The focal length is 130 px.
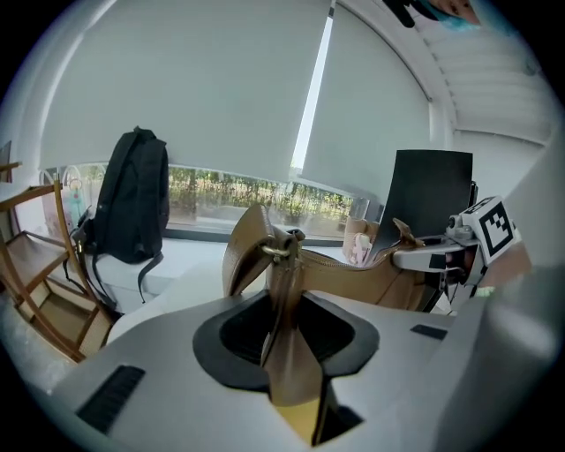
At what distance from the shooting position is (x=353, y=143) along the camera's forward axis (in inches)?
25.57

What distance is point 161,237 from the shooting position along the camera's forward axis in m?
0.41

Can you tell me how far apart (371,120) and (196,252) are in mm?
1259

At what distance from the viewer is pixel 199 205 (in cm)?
66.5

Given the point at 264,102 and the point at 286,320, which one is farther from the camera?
the point at 264,102

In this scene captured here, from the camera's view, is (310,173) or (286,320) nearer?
(286,320)

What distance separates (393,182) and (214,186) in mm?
900

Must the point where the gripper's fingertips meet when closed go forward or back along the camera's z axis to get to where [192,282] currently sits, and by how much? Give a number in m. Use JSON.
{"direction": "forward", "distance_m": 0.216}

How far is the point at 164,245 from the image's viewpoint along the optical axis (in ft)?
1.61

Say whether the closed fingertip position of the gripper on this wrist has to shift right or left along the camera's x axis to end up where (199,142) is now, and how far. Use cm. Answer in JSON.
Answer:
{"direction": "left", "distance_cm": 35.8}

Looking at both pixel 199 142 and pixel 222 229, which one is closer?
pixel 199 142

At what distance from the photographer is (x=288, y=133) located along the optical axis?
1.837ft

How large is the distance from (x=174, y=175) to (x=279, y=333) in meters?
0.80

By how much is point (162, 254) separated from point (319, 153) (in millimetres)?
836

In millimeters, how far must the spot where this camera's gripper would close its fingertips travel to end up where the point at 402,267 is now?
168

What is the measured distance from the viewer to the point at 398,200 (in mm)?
483

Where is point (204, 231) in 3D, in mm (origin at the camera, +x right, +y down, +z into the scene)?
(-406, 35, 618)

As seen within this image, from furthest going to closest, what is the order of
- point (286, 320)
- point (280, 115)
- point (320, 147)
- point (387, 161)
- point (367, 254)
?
point (387, 161)
point (367, 254)
point (320, 147)
point (280, 115)
point (286, 320)

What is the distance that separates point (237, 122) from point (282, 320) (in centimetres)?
66.7

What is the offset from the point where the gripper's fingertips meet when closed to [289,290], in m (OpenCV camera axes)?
(-0.004, -0.007, -0.022)

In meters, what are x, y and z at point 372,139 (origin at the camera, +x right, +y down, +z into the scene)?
(0.585, -0.566, 0.685)

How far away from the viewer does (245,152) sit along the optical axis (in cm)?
53.0

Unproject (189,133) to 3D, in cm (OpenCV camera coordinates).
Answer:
(-38.6, -37.4, 41.0)

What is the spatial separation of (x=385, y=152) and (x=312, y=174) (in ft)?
2.21

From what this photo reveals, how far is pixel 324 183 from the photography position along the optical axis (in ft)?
2.18

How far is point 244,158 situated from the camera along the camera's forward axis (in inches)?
21.19

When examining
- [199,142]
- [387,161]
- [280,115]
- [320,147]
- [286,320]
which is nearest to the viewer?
[286,320]
